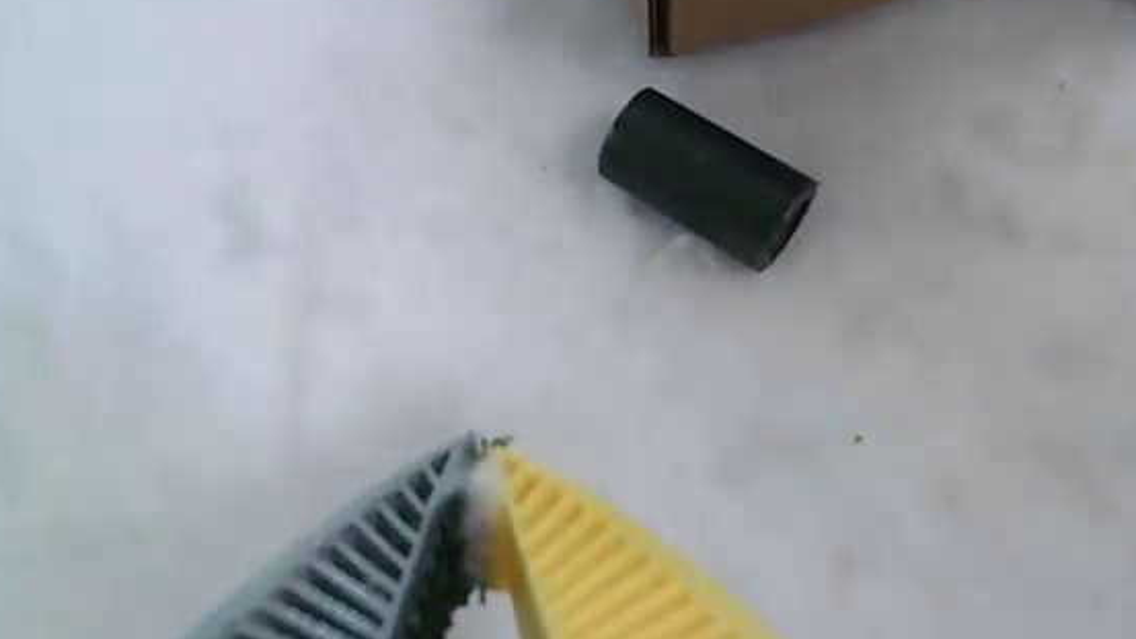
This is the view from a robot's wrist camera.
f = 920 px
The span of the loose sleeve from edge to edge is 1.9 centimeters.
Physically, the loose sleeve is about 3.8 centimeters in length.
